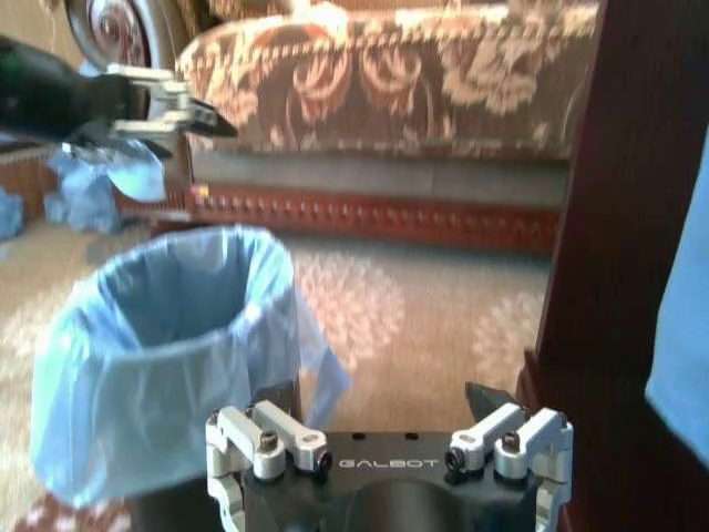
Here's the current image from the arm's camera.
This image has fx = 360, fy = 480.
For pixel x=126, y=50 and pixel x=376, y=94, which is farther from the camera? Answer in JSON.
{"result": "pixel x=126, y=50"}
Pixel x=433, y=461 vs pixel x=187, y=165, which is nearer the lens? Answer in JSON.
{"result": "pixel x=433, y=461"}
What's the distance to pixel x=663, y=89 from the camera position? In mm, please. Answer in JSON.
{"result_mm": 439}
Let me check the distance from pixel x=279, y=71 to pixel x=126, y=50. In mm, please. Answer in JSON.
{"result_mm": 446}
